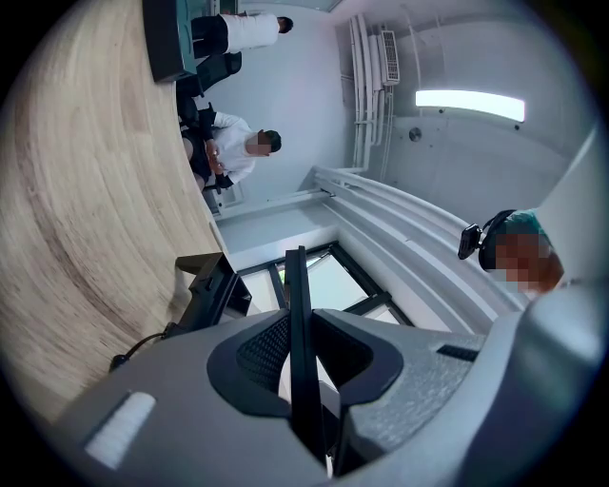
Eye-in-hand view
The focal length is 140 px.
**what is the distance from camera to point <268, 243> minus the distance to point <181, 267>
A. 6.5ft
B. 4.3ft**
B

**For this image, determine the depth of point <288, 107>.
A. 5.4ft
B. 7.9ft**
A

**Distance from camera: which is greater, point <215, 134> or point <313, 239>?
A. point <215, 134>
B. point <313, 239>**
B

**Order point <383, 282> and point <329, 172> by distance to the camera: which is closest?
A. point <383, 282>
B. point <329, 172>**
A

**How far from point <313, 239> is point <383, 282>?
A. 4.2ft
B. 2.0ft
C. 6.0ft
D. 2.9ft**
D

**What's the as-the-crow-flies distance from point <215, 134> to point <288, 107>?
A. 8.8ft
B. 2.6ft
C. 4.8ft**
C

**Measure how far point <268, 243> and point <329, 172> are from each other.
A. 4.2ft
B. 2.8ft**
A

